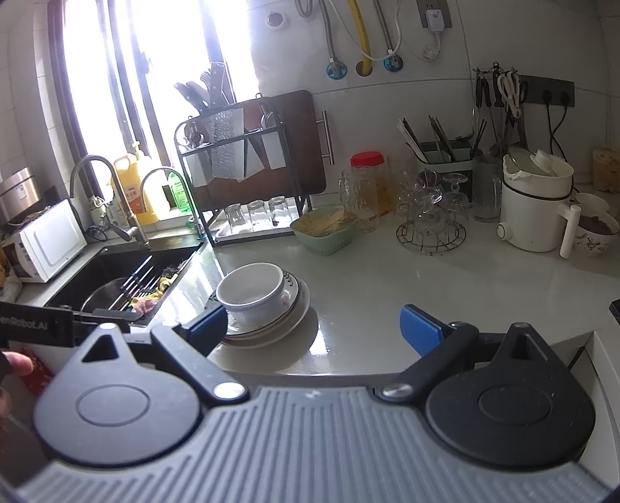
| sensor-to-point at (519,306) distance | 0.39 meters |
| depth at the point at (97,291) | 0.96 meters |
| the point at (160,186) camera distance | 1.04 meters |
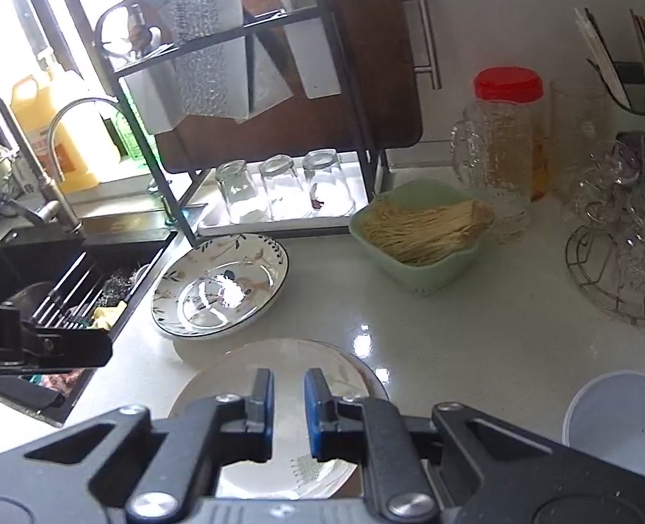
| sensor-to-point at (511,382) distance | 0.36 meters |
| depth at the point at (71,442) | 0.07 meters |
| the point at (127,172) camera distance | 0.86 meters |
